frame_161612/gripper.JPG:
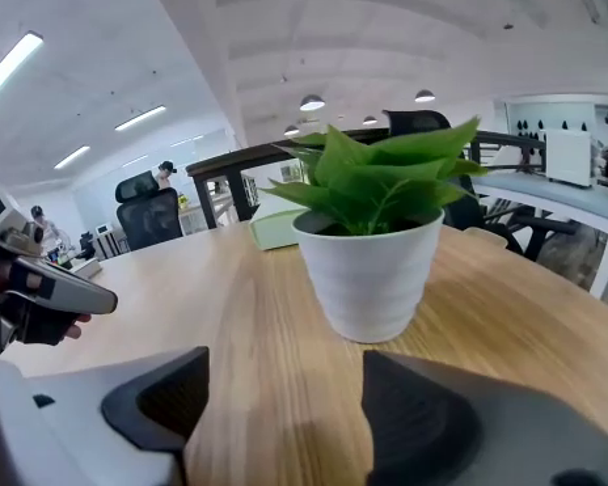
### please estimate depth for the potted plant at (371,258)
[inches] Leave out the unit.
4.4

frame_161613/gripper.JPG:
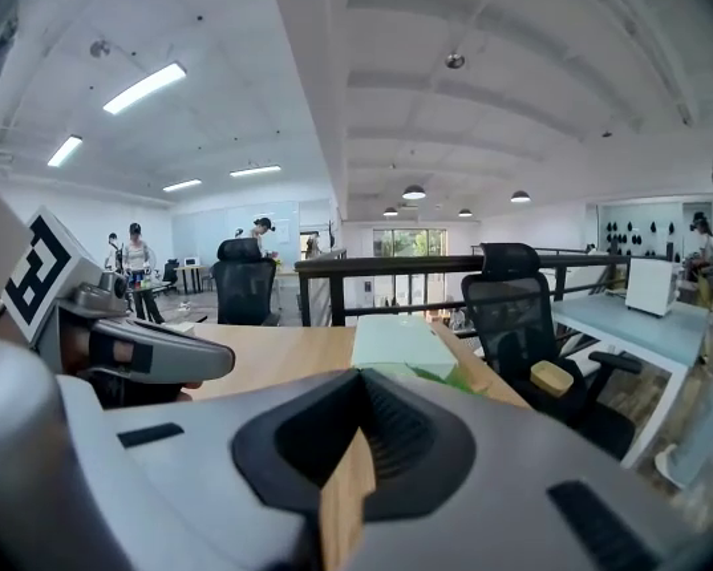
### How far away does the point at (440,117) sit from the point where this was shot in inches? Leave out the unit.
114.3

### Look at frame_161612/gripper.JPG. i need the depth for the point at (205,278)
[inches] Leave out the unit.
12.0

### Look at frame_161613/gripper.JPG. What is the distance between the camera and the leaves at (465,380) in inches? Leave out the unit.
16.5

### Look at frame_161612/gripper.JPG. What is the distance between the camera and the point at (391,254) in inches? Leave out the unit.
4.3

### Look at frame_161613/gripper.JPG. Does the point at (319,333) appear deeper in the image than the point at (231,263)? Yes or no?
no

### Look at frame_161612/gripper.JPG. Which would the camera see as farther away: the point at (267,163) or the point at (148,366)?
point at (267,163)

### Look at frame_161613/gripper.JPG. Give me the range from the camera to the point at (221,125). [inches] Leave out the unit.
114.3

